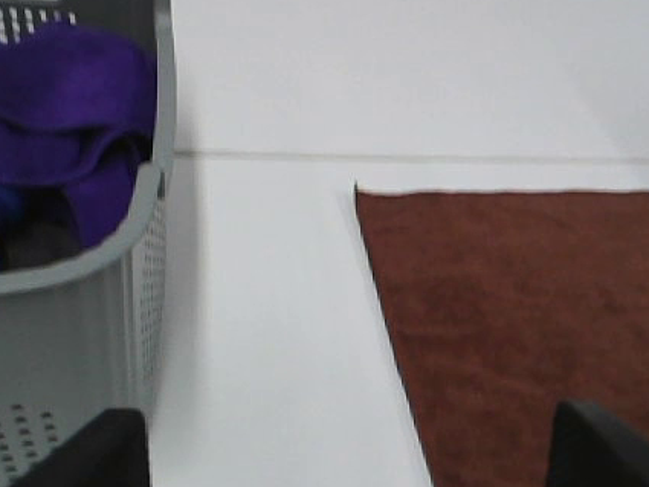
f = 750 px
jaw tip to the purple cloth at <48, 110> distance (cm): 40.6
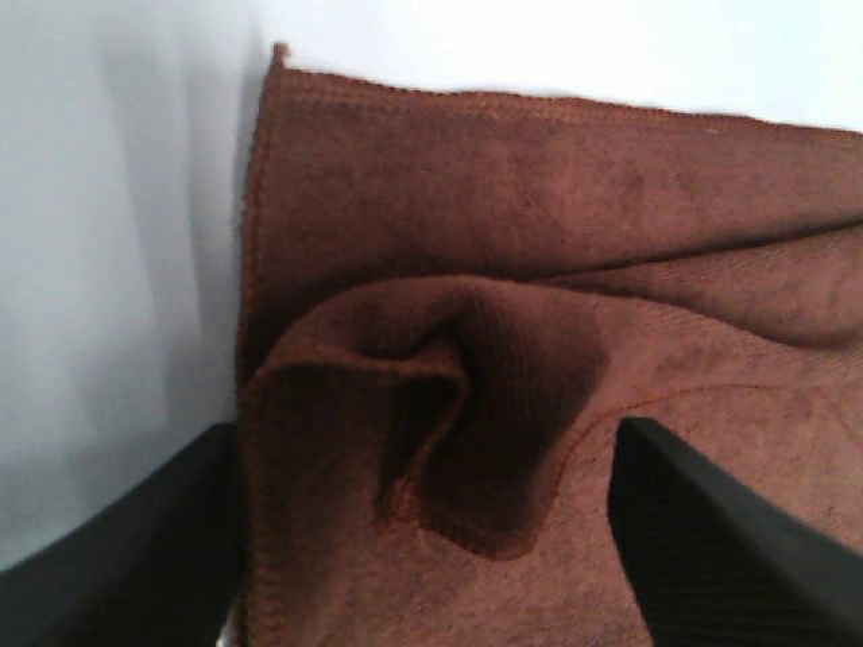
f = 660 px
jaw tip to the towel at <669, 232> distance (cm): 10.3
